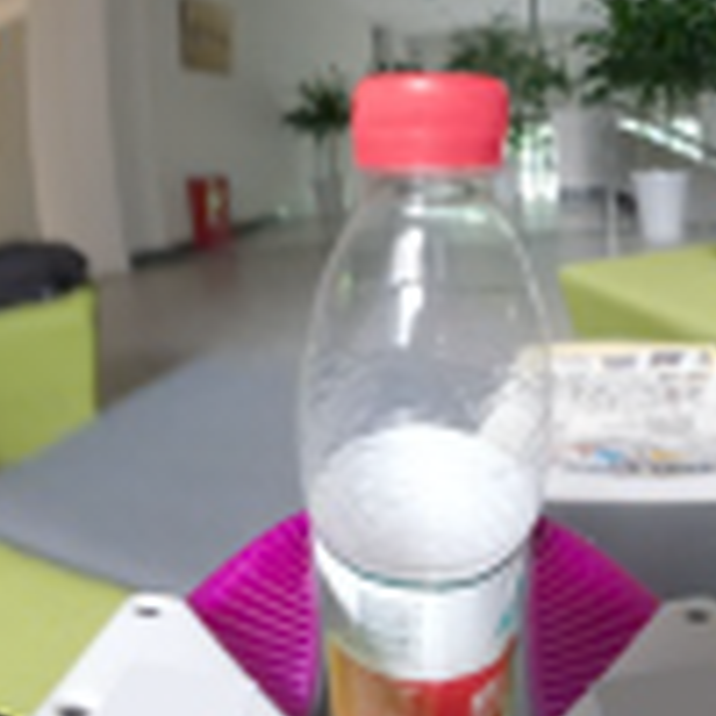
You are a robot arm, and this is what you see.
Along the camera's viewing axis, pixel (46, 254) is 1.48 metres out.
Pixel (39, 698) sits 0.30 metres from the camera.
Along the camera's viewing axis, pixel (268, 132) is 6.18 metres out.
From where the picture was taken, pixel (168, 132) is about 4.67 metres away.
